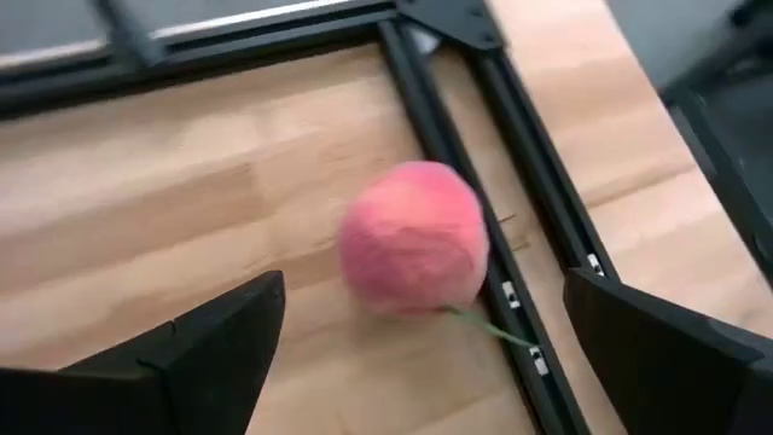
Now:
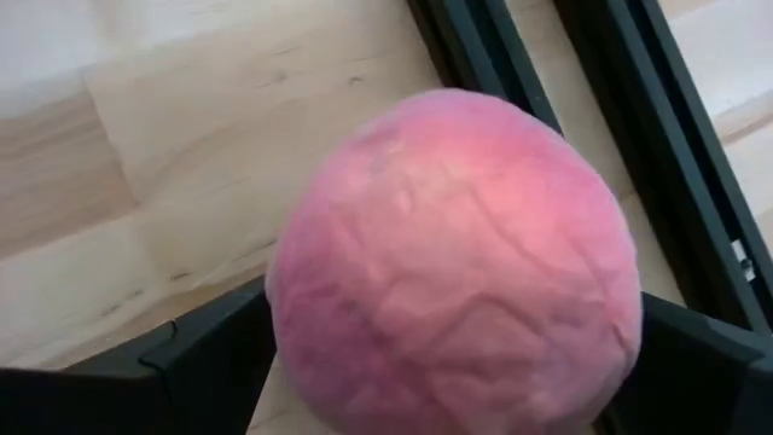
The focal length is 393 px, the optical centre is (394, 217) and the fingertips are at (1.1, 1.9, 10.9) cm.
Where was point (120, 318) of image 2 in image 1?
[253, 269]
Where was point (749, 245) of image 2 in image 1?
[599, 257]
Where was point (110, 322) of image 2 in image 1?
[248, 270]
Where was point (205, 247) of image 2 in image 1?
[298, 238]
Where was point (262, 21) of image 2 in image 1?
[333, 130]
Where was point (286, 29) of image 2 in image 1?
[344, 134]
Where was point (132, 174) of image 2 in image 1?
[266, 201]
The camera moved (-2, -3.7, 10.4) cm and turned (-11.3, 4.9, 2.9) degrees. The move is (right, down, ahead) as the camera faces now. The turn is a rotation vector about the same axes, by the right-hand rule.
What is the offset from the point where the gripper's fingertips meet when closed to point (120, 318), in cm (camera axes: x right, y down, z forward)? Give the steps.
Match in image 1: (253, 269)
Lens distortion: small
Without the rotation = (253, 269) rotated by (11.3, -4.9, -2.9) degrees = (216, 200)
Disparity in y = 200 − 318 = -118 px
Pixels from centre = 200 − 217 = -17 px
Depth = (focal length × move down − pixels from centre × move ahead) / disparity = (393 × (-3.7) − (-17) × 10.4) / (-118) = (-1454.1 − (-176.8)) / (-118) = -1277.3 / (-118) = 10.8 cm
Right of the camera = (x − centre x) × depth / focal length = (120 − 394) × 10.8 / 393 = -7.5 cm
Down from the camera = (y − centre y) × depth / focal length = (318 − 217) × 10.8 / 393 = 2.8 cm
Offset = (right, down, depth) − fingertips = (-7.5, 2.8, 10.8) − (1.1, 1.9, 10.9) = (-8.6, 0.9, -0.1) cm
Between the fingers? no
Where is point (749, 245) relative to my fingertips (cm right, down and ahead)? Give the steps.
Match in image 1: (599, 257)
Lens distortion: small
Without the rotation = (599, 257) rotated by (11.3, -4.9, -2.9) degrees = (558, 170)
Disparity in x = 558 − 749 = -191 px
Pixels from centre = 558 − 394 = 164 px
Depth = (focal length × move right − pixels from centre × move ahead) / disparity = (393 × (-2) − 164 × 10.4) / (-191) = (-786 − 1705.6) / (-191) = -2491.6 / (-191) = 13.0 cm
Right of the camera ≈ 11.9 cm
Down from the camera ≈ 1.0 cm
Offset = (right, down, depth) − fingertips = (11.9, 1.0, 13.0) − (1.1, 1.9, 10.9) = (10.8, -0.9, 2.1) cm
Between the fingers? no
